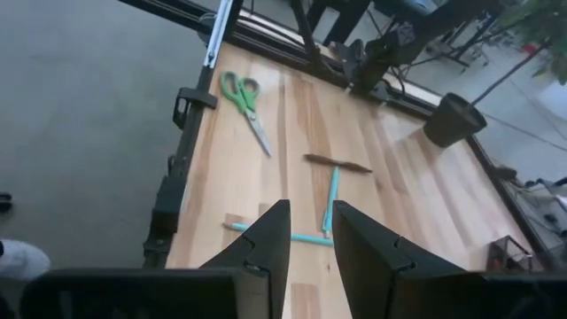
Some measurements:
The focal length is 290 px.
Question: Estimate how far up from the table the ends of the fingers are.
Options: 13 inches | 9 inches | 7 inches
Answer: 9 inches

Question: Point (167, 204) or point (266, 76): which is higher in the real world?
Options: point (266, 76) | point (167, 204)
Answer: point (167, 204)

